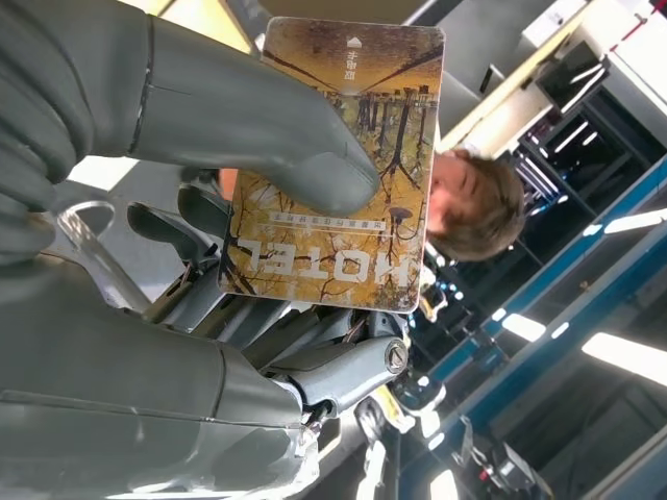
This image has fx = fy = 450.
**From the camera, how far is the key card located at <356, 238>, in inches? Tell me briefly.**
In this image, the depth of the key card located at <356, 238> is roughly 4.7 in.

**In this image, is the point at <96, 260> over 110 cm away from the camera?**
Yes.

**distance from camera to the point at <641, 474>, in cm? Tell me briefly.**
The camera is separated from the point at <641, 474> by 180.3 cm.

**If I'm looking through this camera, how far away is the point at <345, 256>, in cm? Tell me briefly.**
The point at <345, 256> appears at a camera distance of 11.9 cm.

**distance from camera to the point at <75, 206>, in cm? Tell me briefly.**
The camera sees the point at <75, 206> at a depth of 190.0 cm.

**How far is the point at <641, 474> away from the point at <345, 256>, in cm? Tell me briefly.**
From the point at <641, 474> to the point at <345, 256> it is 234.2 cm.

